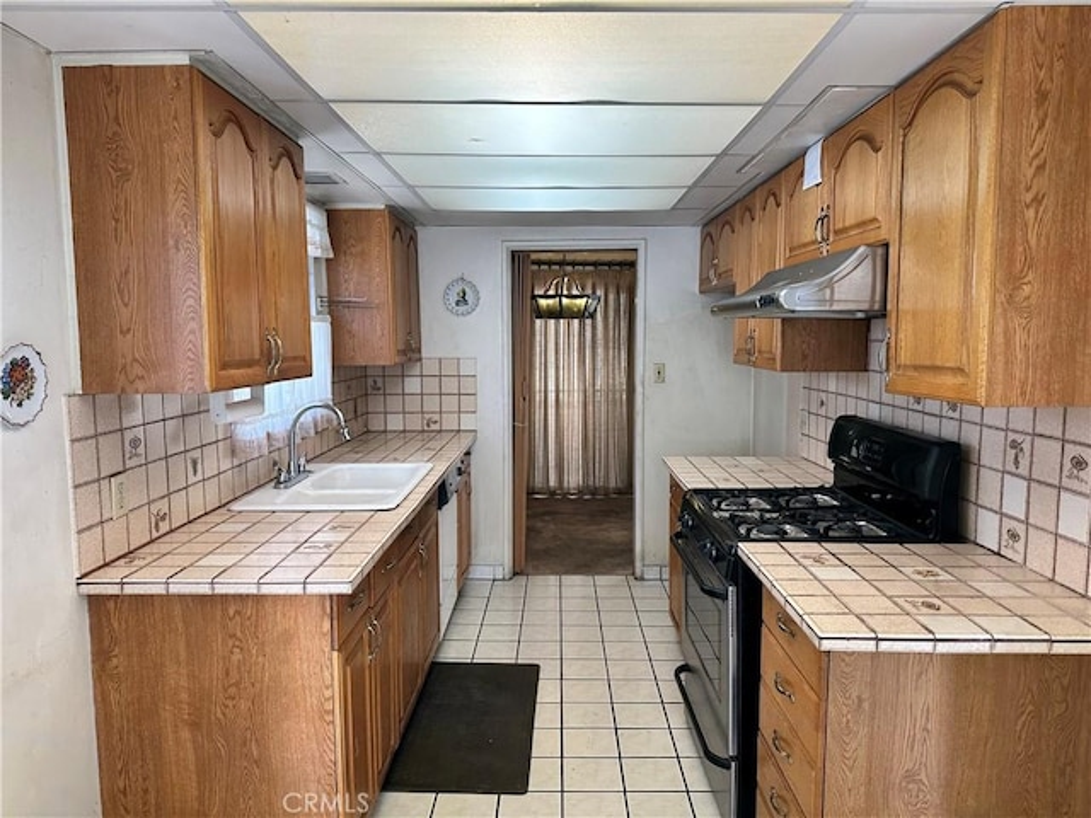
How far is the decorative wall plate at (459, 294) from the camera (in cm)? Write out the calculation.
Opposite edges: (461, 276), (461, 316)
Actual size ~ 24.7 cm
Apparent size = 316 - 276 = 40 px
Focal length ~ 720 px
Distance from the camera = focal length * actual size / apparent size = 720 * 24.7 / 40 = 444.6 cm
